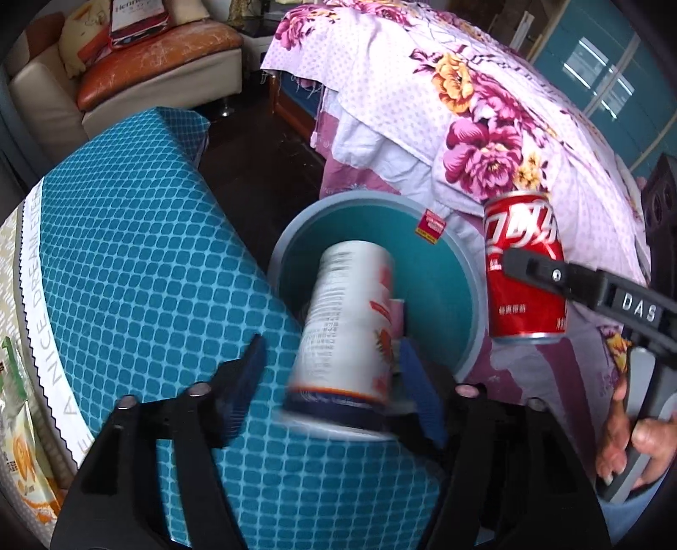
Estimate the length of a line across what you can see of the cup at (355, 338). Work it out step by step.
True size ≈ 4.4 cm
Edges: (302, 336), (392, 340)
Size in pixels = √((392 − 302)² + (340 − 336)²) = 90 px
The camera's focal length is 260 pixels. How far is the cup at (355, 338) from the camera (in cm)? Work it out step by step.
Distance = focal length × true size ÷ size in pixels = 260 × 4.4 ÷ 90 = 12.7 cm
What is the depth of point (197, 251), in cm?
16.5
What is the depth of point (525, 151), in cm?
23.1
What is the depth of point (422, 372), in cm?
8.7
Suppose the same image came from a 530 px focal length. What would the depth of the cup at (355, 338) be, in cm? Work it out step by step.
Distance = focal length × true size ÷ size in pixels = 530 × 4.4 ÷ 90 = 25.9 cm
